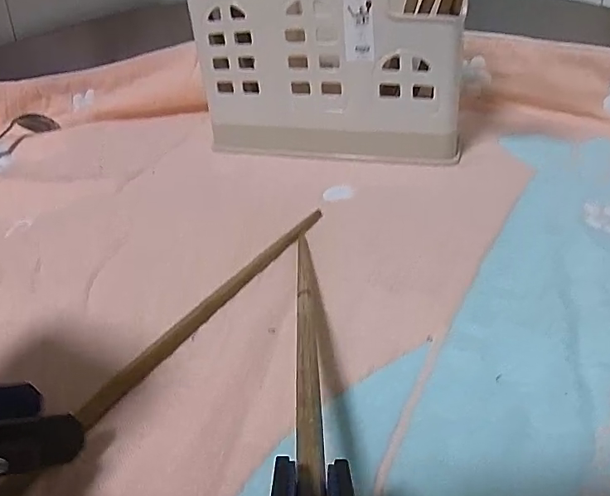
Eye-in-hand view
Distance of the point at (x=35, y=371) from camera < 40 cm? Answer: yep
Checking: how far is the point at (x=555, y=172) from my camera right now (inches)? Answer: 13.3 in
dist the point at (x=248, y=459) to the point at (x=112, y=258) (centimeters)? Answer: 16.4 cm
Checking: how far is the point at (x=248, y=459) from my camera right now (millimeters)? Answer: 166 mm
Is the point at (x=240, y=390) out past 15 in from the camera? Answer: nope
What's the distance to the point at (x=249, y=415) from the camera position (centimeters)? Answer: 18.3 cm
